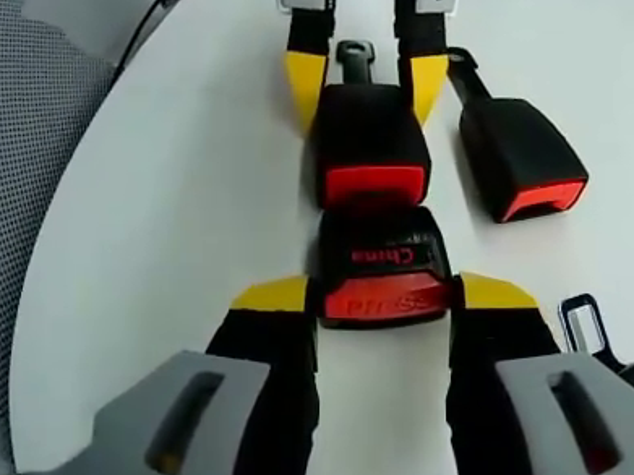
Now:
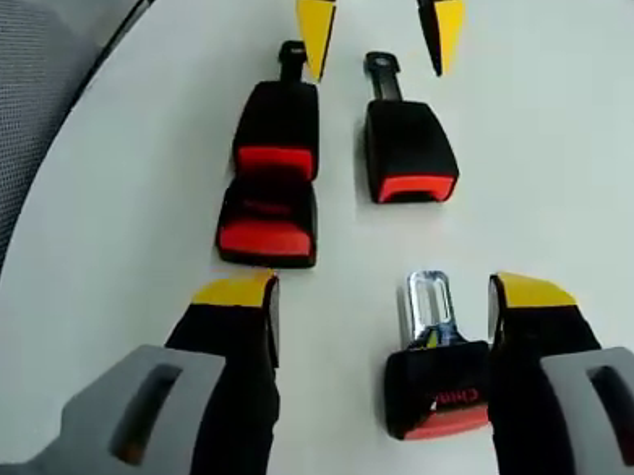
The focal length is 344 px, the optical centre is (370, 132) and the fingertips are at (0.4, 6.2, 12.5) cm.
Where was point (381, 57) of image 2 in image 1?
[454, 53]
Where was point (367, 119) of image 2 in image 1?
[464, 123]
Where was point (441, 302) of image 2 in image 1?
[593, 324]
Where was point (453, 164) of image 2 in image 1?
[579, 166]
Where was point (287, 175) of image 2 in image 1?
[392, 199]
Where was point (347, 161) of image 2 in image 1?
[449, 172]
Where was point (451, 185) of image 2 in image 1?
[579, 191]
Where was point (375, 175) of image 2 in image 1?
[497, 190]
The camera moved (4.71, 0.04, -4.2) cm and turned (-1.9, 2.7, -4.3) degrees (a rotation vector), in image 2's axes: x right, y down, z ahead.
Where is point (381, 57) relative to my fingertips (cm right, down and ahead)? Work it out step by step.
Match in image 1: (454, 53)
Lens distortion: small
Corrected for the turn = (454, 53) rotated by (1.9, -2.7, 4.3) degrees = (444, 48)
Disparity in x = 444 − 381 = 63 px
Pixels from centre = 444 − 370 = 74 px
Depth = (focal length × move right − pixels from centre × move ahead) ÷ disparity = (344 × 4.71 − 74 × (-4.2)) ÷ 63 = (1620.24 − (-310.8)) ÷ 63 = 1931.04 ÷ 63 = 30.7 cm
Right of the camera = (x − centre x) × depth ÷ focal length = (381 − 370) × 30.7 ÷ 344 = 1.0 cm
Down from the camera = (y − centre y) × depth ÷ focal length = (57 − 132) × 30.7 ÷ 344 = -6.7 cm
Offset = (right, down, depth) − fingertips = (1.0, -6.7, 30.7) − (0.4, 6.2, 12.5) = (0.6, -12.9, 18.2) cm
Between the fingers? no
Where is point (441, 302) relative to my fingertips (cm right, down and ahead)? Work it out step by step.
Match in image 1: (593, 324)
Lens distortion: too large to triangulate
Depth ≈ 15.7 cm
Right of the camera ≈ 3.6 cm
Down from the camera ≈ 8.6 cm
Offset = (right, down, depth) − fingertips = (3.6, 8.6, 15.7) − (0.4, 6.2, 12.5) = (3.2, 2.4, 3.2) cm
Between the fingers? no
